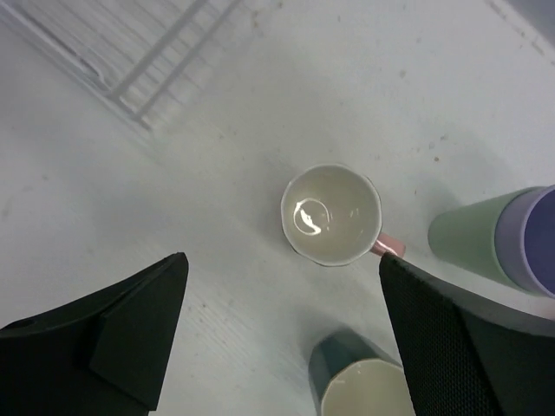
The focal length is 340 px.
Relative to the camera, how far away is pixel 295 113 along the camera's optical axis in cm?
38.7

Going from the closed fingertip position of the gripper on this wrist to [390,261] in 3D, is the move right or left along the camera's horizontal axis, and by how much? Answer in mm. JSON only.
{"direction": "right", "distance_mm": 43}

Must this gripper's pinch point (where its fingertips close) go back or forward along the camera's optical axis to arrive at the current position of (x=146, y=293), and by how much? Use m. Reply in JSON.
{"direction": "back", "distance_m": 0.043}

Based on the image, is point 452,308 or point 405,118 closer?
point 452,308

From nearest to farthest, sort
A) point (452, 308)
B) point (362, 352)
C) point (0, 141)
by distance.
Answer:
point (452, 308)
point (362, 352)
point (0, 141)

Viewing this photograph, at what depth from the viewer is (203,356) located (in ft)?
1.203

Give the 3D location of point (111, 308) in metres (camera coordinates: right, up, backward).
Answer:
(-0.044, -0.024, -0.086)

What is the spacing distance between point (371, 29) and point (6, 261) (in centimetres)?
48.0

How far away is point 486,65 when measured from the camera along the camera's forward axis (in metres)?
0.409

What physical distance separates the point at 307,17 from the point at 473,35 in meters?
0.205

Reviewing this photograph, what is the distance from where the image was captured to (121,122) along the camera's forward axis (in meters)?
0.372

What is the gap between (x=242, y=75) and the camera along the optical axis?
0.384 metres

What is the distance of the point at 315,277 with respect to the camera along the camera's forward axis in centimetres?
38.0

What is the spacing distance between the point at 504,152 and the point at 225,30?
359 millimetres

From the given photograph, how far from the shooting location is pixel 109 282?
363 millimetres

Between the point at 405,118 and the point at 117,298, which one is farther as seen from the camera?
the point at 405,118

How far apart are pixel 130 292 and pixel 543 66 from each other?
0.524m

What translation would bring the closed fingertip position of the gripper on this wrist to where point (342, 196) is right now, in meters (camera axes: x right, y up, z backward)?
(0.053, 0.033, -0.152)

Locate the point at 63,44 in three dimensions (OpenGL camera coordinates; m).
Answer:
(-0.243, 0.186, -0.370)

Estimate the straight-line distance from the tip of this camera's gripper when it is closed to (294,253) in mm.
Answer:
232

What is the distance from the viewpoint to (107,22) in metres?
0.375

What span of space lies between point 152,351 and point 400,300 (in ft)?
0.283

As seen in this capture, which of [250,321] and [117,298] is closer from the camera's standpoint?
[117,298]

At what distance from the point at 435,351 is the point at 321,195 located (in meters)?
0.231

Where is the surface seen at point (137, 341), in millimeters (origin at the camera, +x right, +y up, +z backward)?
(-43, -38, -99)

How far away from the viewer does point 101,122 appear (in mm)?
370

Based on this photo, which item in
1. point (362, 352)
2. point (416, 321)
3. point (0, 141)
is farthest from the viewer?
point (0, 141)
